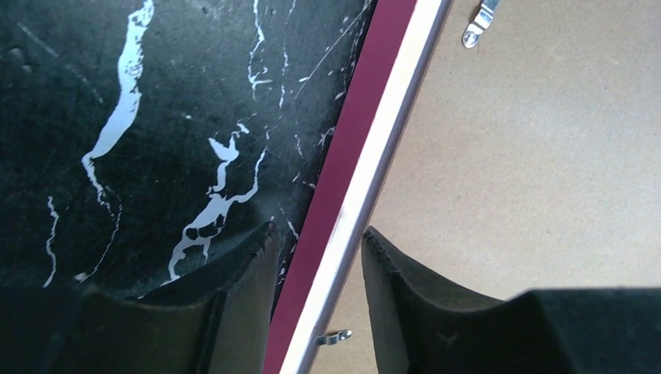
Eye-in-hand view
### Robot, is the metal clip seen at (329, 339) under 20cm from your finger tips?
Yes.

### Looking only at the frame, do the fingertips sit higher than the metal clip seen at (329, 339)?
Yes.

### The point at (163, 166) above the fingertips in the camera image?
Yes.

